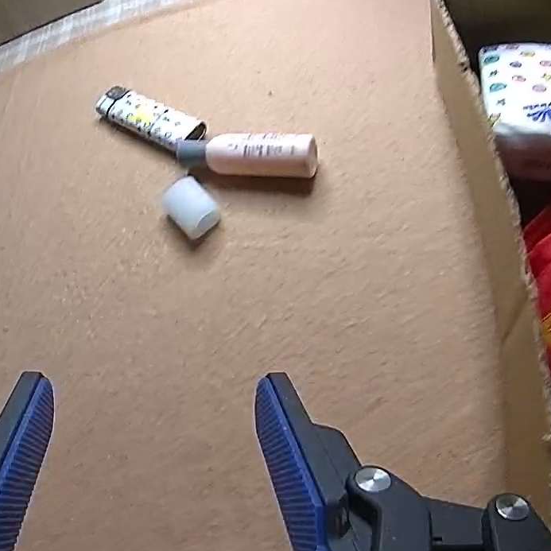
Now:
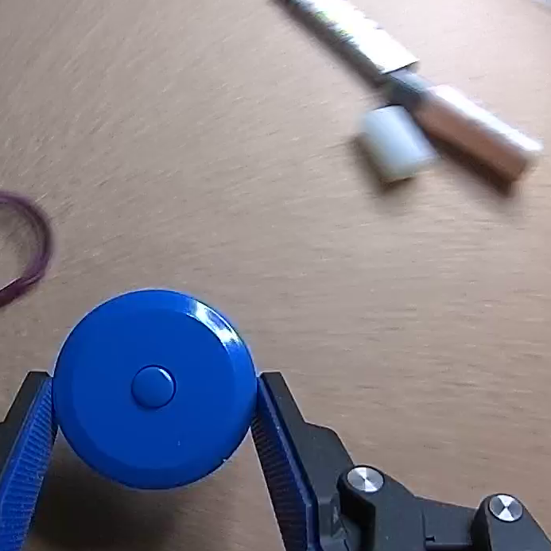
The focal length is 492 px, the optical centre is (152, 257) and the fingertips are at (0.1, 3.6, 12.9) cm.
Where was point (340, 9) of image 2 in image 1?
[140, 106]
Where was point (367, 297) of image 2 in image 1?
[194, 337]
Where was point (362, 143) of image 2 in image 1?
[171, 218]
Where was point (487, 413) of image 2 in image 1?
[315, 389]
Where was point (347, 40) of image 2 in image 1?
[149, 131]
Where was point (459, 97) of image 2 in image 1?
[234, 136]
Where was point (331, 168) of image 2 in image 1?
[154, 248]
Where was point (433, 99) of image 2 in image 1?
[211, 152]
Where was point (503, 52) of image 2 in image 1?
[298, 45]
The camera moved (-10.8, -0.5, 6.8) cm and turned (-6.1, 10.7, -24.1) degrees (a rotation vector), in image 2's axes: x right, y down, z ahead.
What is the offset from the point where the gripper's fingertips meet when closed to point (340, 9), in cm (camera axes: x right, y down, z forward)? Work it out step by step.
In image 1: (140, 106)
Lens distortion: too large to triangulate
Depth by eye ≈ 21.0 cm
Right of the camera ≈ 9.4 cm
Down from the camera ≈ -12.4 cm
From the fingertips = (right, down, depth) - fingertips = (9.4, -12.4, 21.0) - (0.1, 3.6, 12.9) = (9.3, -16.0, 8.1) cm
Between the fingers? no
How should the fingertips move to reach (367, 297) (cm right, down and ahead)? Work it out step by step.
In image 1: (194, 337)
Lens distortion: significant, but it mostly cancels in the depth
Corrected for the turn = (194, 337) rotated by (6.1, -10.7, 24.1) degrees = (79, 277)
Shift in x = 79 - 367 = -288 px
Pixels from centre = 79 - 152 = -73 px
Depth = (focal length * move right - pixels from centre * move ahead) / shift = (492 * (-10.8) - (-73) * 6.8) / (-288) = (-5313.6 - (-496.4)) / (-288) = -4817.2 / (-288) = 16.7 cm
Right of the camera ≈ 7.9 cm
Down from the camera ≈ 1.5 cm
From the fingertips = (right, down, depth) - fingertips = (7.9, 1.5, 16.7) - (0.1, 3.6, 12.9) = (7.8, -2.1, 3.8) cm
Between the fingers? no
